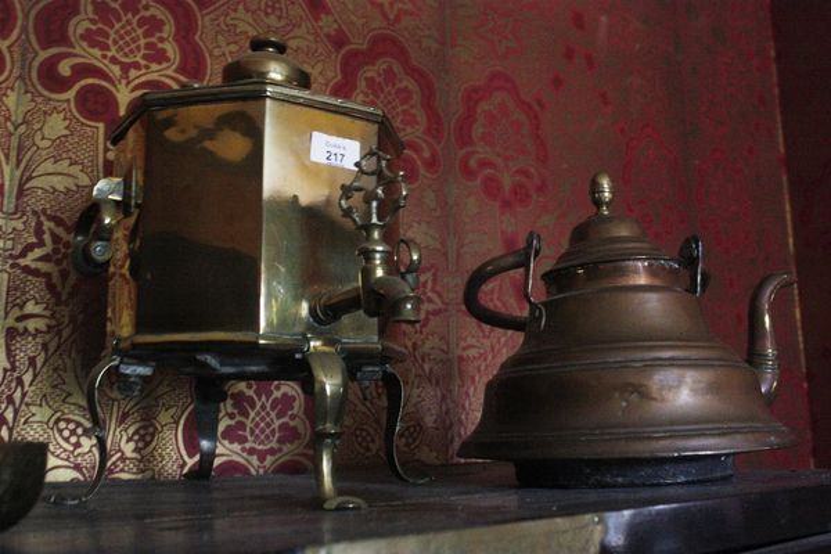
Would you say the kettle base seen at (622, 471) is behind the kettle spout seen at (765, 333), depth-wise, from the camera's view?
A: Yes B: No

B

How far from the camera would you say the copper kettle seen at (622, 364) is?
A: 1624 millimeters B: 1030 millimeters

B

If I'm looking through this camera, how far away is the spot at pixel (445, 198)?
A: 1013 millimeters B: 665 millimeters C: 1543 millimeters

C

